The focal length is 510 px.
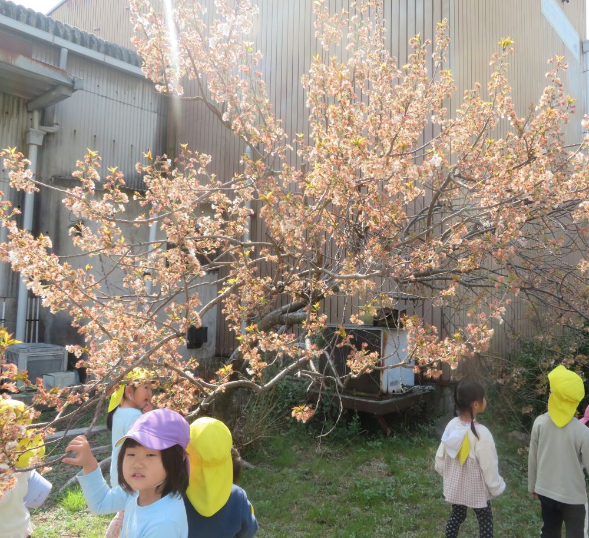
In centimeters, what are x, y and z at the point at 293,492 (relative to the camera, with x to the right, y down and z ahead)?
(-1, 207, 469)

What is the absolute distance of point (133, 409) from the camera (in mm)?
2859

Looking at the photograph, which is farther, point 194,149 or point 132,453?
point 194,149

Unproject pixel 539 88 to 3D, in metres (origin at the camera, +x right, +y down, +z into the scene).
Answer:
(4.55, -3.35, 9.42)

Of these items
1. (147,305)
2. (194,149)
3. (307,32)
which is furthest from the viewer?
(194,149)

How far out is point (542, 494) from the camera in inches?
136

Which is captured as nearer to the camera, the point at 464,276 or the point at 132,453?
the point at 132,453

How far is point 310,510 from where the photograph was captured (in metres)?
4.36

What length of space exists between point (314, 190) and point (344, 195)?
0.73 feet

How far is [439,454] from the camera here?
3590 millimetres

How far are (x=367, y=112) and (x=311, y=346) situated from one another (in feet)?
7.54

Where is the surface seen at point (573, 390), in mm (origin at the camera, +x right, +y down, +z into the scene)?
(1863, 811, 3385)

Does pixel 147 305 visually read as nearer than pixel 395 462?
Yes

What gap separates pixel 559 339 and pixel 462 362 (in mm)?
1366

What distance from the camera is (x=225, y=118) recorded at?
436 cm

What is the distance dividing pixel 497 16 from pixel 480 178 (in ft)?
16.5

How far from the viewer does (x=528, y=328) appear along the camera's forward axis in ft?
27.1

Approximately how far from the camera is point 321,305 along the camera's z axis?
25.2ft

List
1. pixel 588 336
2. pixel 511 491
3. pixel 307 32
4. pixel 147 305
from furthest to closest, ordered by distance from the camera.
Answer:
pixel 307 32
pixel 588 336
pixel 511 491
pixel 147 305

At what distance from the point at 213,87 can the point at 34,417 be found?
311cm

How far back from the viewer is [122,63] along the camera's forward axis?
938 cm

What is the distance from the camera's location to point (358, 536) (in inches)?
155

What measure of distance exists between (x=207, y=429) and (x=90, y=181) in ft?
7.16
